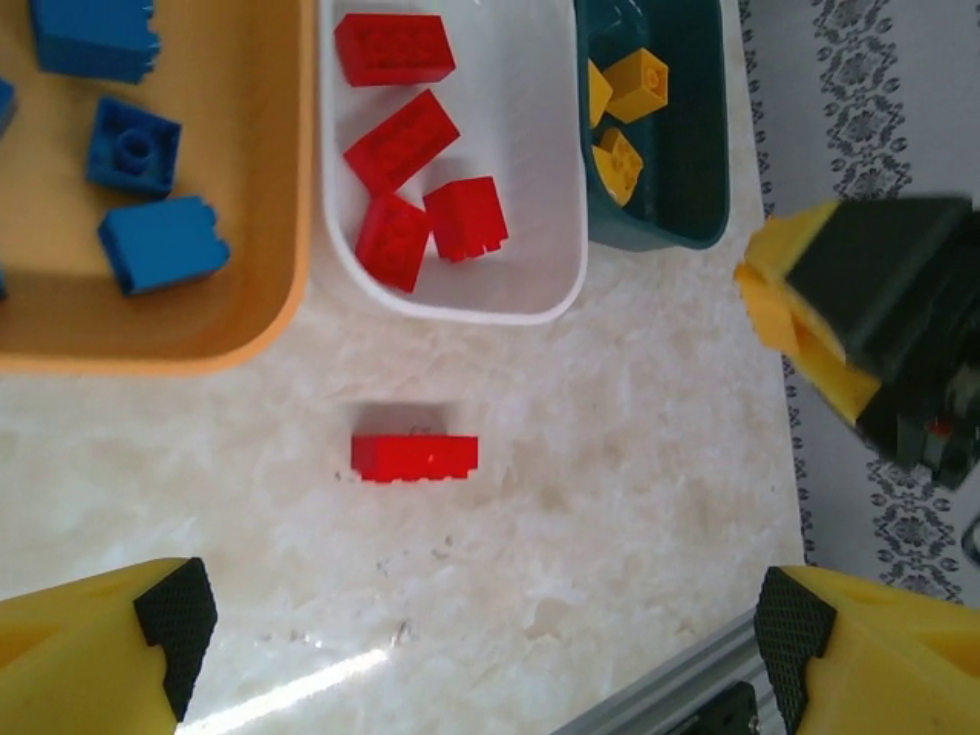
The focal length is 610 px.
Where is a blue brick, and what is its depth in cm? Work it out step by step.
Position in the image: (161, 244)
Opposite edges: (154, 204), (175, 284)
Span in pixels = √((175 - 154)² + (284 - 204)²) = 83 px
Physical span ≈ 3.4 cm
Depth = focal length · physical span / span in pixels = 610 · 3.4 / 83 = 25.0 cm
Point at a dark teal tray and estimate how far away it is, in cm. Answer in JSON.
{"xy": [679, 205], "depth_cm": 47.8}
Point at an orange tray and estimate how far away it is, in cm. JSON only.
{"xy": [233, 77], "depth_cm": 29.9}
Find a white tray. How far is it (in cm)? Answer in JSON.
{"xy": [509, 95], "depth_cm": 39.8}
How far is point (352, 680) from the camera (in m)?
0.318
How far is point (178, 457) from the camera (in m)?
0.276
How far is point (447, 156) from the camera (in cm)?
37.8
